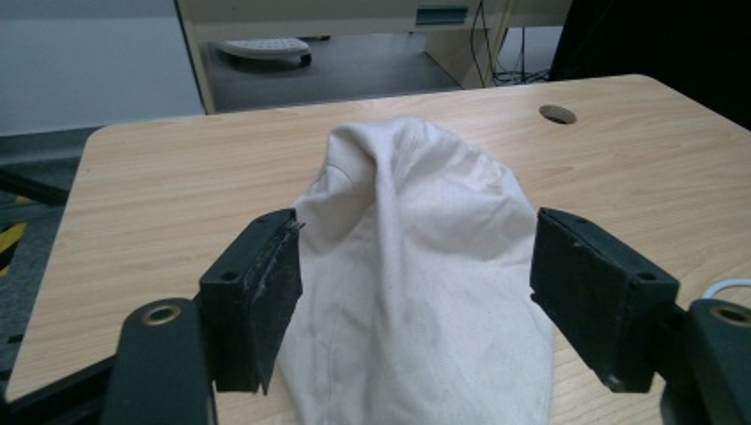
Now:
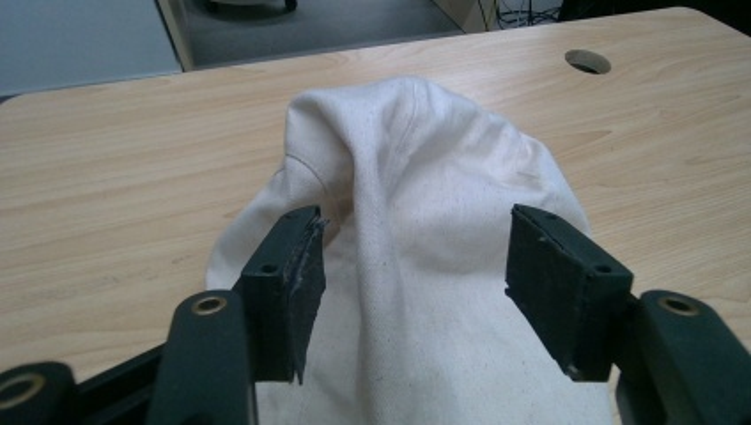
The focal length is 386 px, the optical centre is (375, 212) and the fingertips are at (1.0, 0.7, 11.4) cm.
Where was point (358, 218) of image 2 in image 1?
[378, 207]
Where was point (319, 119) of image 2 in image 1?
[351, 141]
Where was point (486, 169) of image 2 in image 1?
[466, 183]
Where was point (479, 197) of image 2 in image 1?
[458, 197]
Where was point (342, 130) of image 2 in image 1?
[368, 146]
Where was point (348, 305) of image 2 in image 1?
[365, 269]
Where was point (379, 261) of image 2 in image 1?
[391, 238]
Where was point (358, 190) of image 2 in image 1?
[379, 187]
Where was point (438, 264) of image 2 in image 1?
[429, 242]
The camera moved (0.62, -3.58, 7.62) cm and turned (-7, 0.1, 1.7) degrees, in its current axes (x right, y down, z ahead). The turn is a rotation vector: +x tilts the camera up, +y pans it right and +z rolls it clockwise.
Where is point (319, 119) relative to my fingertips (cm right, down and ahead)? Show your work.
Same point in image 1: (351, 141)
Lens distortion: small
Without the rotation = (351, 141) rotated by (7, -0.1, -1.7) degrees = (347, 92)
Disparity in x = 347 - 319 = 28 px
Pixels from centre = 347 - 375 = -28 px
Depth = (focal length · move right - pixels from centre · move ahead) / disparity = (386 · 0.62 - (-28) · 7.62) / 28 = (239.32 - (-213.36)) / 28 = 452.68 / 28 = 16.2 cm
Right of the camera = (x - centre x) · depth / focal length = (319 - 375) · 16.2 / 386 = -2.4 cm
Down from the camera = (y - centre y) · depth / focal length = (119 - 212) · 16.2 / 386 = -3.9 cm
Offset = (right, down, depth) - fingertips = (-2.4, -3.9, 16.2) - (1.0, 0.7, 11.4) = (-3.4, -4.6, 4.8) cm
Is that point where the fingertips would close? no
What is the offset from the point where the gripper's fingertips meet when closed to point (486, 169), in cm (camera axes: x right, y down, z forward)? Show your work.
Same point in image 1: (466, 183)
Lens distortion: small
Without the rotation = (466, 183) rotated by (7, -0.1, -1.7) degrees = (465, 132)
Disparity in y = 132 - 169 = -37 px
Pixels from centre = 132 - 212 = -80 px
Depth = (focal length · move down - pixels from centre · move ahead) / disparity = (386 · (-3.58) - (-80) · 7.62) / (-37) = (-1381.88 - (-609.6)) / (-37) = -772.28 / (-37) = 20.9 cm
Right of the camera = (x - centre x) · depth / focal length = (486 - 375) · 20.9 / 386 = 6.0 cm
Down from the camera = (y - centre y) · depth / focal length = (169 - 212) · 20.9 / 386 = -2.3 cm
Offset = (right, down, depth) - fingertips = (6.0, -2.3, 20.9) - (1.0, 0.7, 11.4) = (5.0, -3.0, 9.5) cm
Is that point where the fingertips would close? no
